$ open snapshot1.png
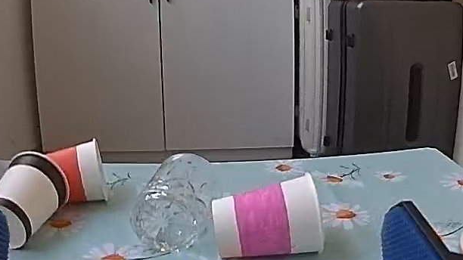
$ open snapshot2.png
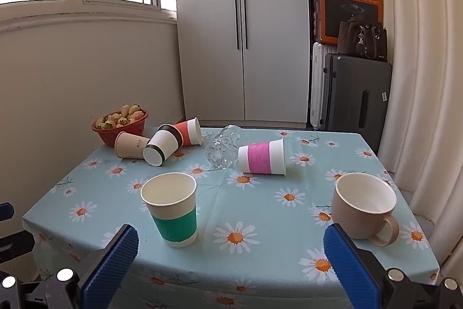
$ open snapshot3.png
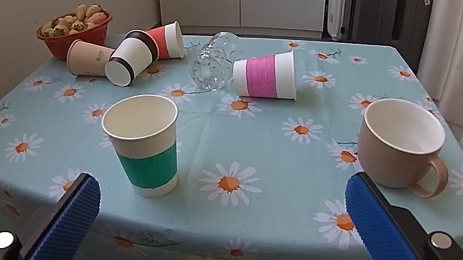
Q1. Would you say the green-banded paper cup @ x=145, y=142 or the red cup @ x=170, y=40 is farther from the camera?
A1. red cup

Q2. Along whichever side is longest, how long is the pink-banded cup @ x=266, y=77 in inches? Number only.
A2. 3.6

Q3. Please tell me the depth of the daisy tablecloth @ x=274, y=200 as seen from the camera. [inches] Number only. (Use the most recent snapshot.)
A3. 12.0

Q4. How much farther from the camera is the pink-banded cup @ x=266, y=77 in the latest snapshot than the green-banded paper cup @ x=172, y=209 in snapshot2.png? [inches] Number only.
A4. 6.4

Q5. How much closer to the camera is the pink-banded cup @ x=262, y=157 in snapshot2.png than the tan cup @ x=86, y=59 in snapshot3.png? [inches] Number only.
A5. 3.3

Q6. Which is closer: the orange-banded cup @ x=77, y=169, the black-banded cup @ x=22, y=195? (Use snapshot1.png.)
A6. black-banded cup

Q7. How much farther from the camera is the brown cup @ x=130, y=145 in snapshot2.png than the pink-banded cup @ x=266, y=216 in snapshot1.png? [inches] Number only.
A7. 6.2

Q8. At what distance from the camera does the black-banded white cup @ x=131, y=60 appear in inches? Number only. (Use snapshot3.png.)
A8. 20.1

